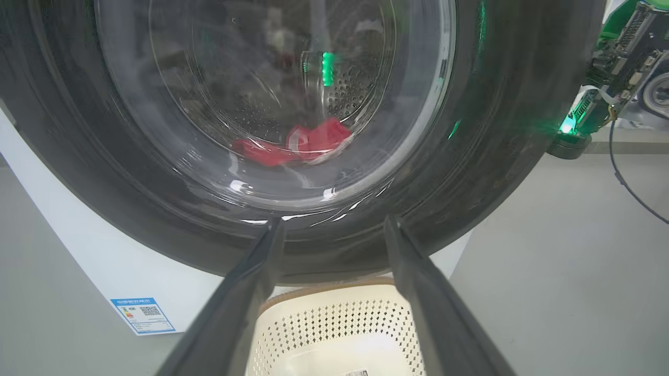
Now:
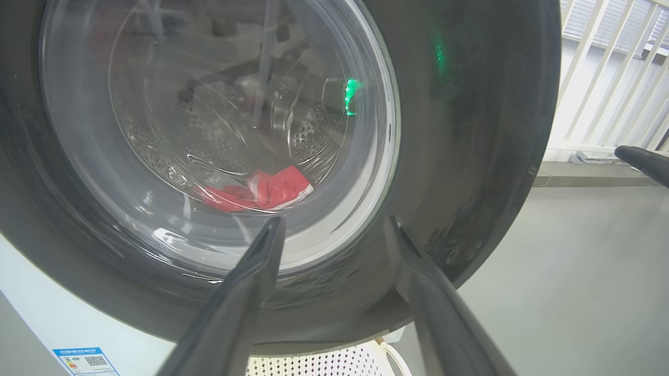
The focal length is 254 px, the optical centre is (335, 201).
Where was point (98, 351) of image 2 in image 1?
[152, 301]
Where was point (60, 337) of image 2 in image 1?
[117, 287]
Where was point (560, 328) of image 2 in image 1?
[606, 296]
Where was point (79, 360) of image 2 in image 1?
[135, 310]
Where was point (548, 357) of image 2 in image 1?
[592, 324]
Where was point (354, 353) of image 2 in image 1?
[393, 310]
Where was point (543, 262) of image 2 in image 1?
[588, 230]
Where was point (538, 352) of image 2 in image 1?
[581, 318]
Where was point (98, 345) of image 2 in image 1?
[152, 296]
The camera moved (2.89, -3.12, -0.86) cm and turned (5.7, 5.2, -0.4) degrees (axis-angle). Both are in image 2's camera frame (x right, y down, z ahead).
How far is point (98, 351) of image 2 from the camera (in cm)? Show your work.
Match in image 1: (152, 301)
Lens distortion: too large to triangulate
Estimated depth ≈ 37.1 cm
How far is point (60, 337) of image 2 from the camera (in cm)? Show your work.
Match in image 1: (117, 287)
Lens distortion: too large to triangulate
Estimated depth ≈ 34.1 cm
